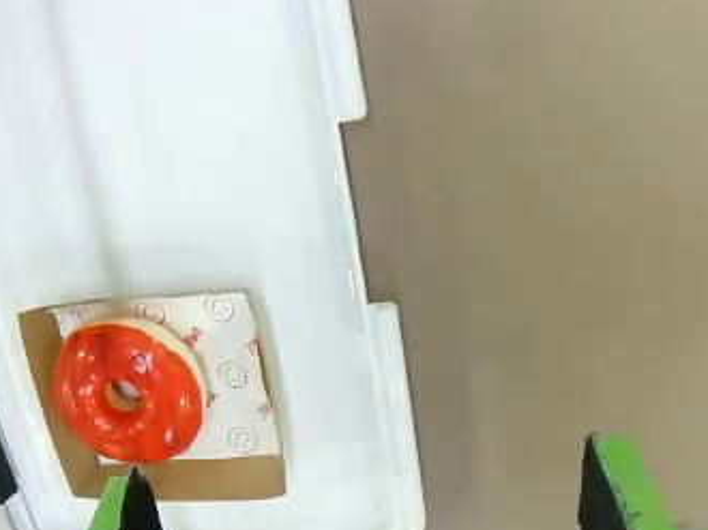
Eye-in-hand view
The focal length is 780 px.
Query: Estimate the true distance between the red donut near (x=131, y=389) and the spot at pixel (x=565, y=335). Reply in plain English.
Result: Roughly 24.7 centimetres in a straight line.
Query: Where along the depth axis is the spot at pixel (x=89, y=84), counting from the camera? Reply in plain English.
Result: Roughly 37.5 centimetres from the viewpoint.
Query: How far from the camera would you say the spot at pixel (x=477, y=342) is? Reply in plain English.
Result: The camera is 43.8 centimetres from the spot at pixel (x=477, y=342).
